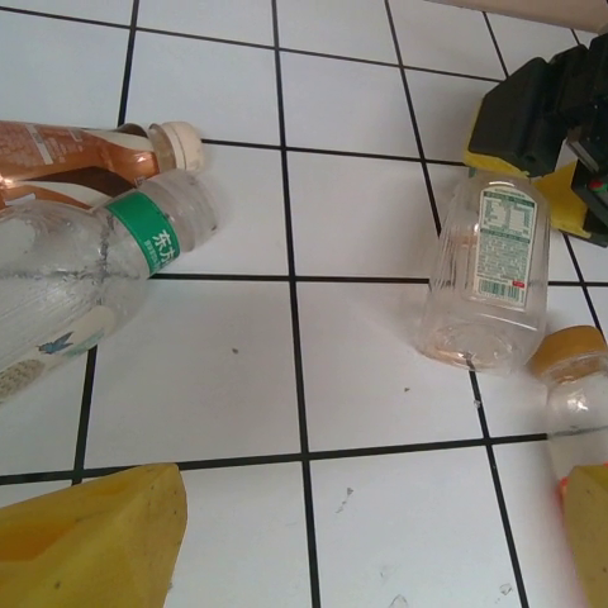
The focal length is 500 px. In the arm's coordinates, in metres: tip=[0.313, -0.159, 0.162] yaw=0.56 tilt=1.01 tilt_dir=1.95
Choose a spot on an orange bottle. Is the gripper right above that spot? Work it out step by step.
Orange bottle: at (17, 161)
Spot straight below the gripper: (275, 549)
Offset right in the image ~ -0.135 m
Offset up in the image ~ 0.147 m
Image right, in the arm's axes = (cos(yaw), sin(yaw)) = (cos(0.56), sin(0.56)) = (0.847, 0.531)
Image up, in the arm's axes = (-sin(yaw), cos(yaw)) = (-0.531, 0.847)
Move = offset right * image right + offset up * image up = -0.135 * (0.847, 0.531) + 0.147 * (-0.531, 0.847) = (-0.192, 0.053) m
Target = tip + move = (0.313, -0.159) + (-0.192, 0.053) = (0.121, -0.106) m
Length of the move = sqrt((-0.192)**2 + 0.053**2) = 0.199 m
Lined up (within 0.02 m)? 0.199 >= 0.02, so no
